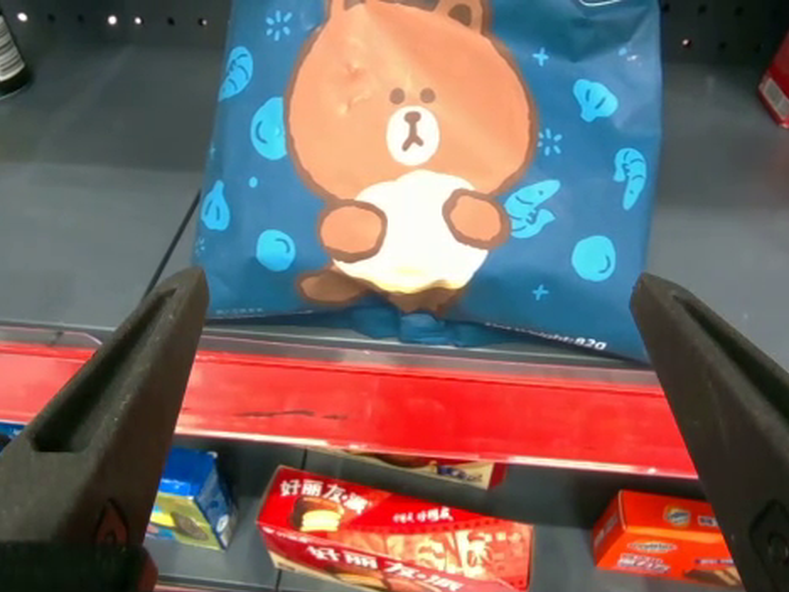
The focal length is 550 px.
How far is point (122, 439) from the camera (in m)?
0.079
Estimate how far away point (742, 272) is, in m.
0.267
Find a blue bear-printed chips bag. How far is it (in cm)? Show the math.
Position in the image: (434, 154)
Opposite edges: (212, 147), (653, 180)
Size in pixels = sqrt((653 - 212)^2 + (180 - 147)^2) = 442 px
Physical size ≈ 16.4 cm
Depth = focal length * physical size / size in pixels = 550 * 16.4 / 442 = 20.4 cm
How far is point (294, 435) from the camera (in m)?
0.247
